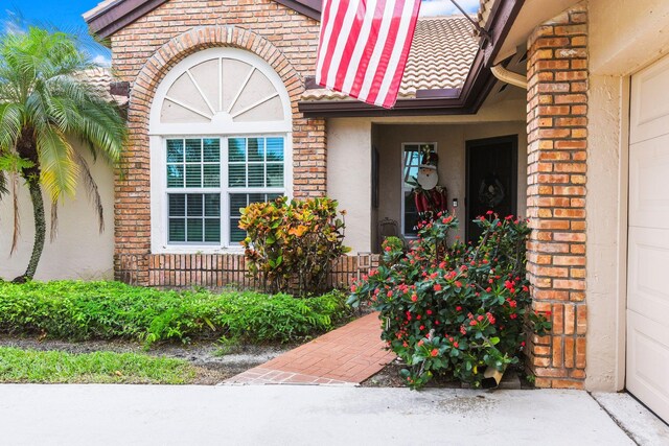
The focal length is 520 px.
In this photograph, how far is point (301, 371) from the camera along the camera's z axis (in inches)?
171

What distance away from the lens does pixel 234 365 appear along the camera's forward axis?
4691 millimetres

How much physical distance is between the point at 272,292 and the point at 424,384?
3590mm

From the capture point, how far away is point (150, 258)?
7.93m

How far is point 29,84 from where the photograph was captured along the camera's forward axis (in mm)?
7070

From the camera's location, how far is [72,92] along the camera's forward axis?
7.16m

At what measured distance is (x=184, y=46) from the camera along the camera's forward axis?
25.7ft

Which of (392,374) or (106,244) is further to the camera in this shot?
(106,244)

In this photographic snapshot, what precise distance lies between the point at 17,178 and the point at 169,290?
10.5 feet

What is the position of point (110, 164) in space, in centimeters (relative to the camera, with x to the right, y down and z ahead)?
(-345, -90, 797)

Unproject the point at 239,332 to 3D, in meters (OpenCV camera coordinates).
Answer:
(-0.98, 1.14, 5.37)

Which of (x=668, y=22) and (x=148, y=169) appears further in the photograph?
(x=148, y=169)

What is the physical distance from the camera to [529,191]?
408 centimetres

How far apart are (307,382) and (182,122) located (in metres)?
5.28

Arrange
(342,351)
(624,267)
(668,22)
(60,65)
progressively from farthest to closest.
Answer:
(60,65) > (342,351) > (624,267) > (668,22)

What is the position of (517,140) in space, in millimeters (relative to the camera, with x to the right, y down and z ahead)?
(2954, -1330, 8352)

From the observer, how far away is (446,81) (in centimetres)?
707

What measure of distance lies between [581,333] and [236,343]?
3190 millimetres

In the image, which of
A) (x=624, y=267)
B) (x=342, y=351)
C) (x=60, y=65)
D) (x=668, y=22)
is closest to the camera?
(x=668, y=22)

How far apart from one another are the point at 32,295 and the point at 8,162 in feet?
6.93

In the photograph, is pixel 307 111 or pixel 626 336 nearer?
pixel 626 336

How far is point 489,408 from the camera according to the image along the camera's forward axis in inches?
136

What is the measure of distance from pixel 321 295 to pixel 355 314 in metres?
0.73
